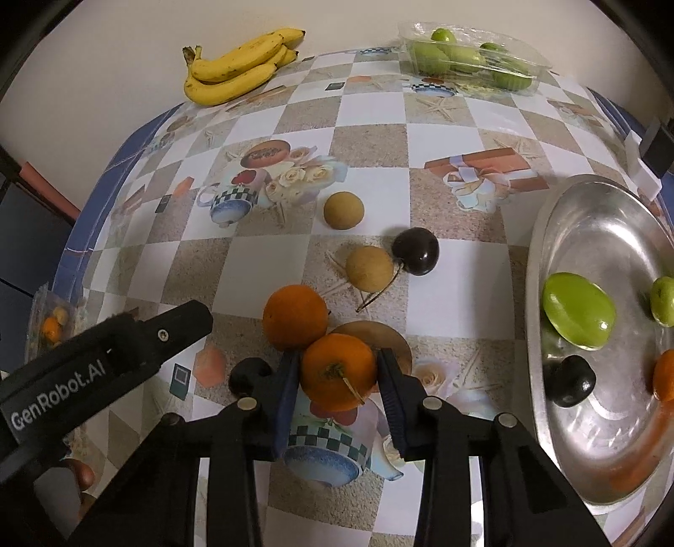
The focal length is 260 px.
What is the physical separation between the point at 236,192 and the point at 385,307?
0.539ft

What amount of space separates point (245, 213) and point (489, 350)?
20.2 centimetres

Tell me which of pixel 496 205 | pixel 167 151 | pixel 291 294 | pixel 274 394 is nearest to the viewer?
pixel 274 394

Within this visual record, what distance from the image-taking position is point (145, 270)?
0.211 metres

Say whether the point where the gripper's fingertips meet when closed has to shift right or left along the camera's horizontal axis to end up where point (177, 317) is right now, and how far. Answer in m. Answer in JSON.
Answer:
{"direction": "left", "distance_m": 0.069}

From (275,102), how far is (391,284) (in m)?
0.280

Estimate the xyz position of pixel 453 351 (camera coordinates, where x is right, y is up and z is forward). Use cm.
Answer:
(6.5, -3.4, 12.9)

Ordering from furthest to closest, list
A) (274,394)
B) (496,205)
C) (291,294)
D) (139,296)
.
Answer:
(139,296)
(496,205)
(291,294)
(274,394)

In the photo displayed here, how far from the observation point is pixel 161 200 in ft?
0.796

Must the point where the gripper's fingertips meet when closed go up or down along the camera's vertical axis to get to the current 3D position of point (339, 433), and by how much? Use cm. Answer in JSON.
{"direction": "down", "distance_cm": 4.3}

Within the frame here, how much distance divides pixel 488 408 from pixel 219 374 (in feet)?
0.549

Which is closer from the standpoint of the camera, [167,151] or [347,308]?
[347,308]

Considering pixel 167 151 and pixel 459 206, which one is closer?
pixel 459 206

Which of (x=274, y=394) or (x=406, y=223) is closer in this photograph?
(x=274, y=394)

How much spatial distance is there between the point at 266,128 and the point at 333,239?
17.5cm

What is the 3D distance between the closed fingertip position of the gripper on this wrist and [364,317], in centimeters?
3.1

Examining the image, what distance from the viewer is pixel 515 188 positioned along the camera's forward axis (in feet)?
0.492

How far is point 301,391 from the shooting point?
139 mm

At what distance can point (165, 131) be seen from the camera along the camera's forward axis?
1.111ft

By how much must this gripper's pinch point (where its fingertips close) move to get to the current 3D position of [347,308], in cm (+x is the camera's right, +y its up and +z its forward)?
(0.6, 2.5, 2.2)

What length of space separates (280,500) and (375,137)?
0.282 meters

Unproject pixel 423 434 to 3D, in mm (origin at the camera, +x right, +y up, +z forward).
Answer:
(27, -45, 67)

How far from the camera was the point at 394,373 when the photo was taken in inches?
3.85

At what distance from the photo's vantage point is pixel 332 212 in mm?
155

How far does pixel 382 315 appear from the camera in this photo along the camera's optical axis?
0.476 ft

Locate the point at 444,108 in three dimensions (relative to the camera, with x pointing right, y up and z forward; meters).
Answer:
(0.107, 0.179, 0.192)

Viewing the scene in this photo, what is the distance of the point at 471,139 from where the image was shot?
0.173m
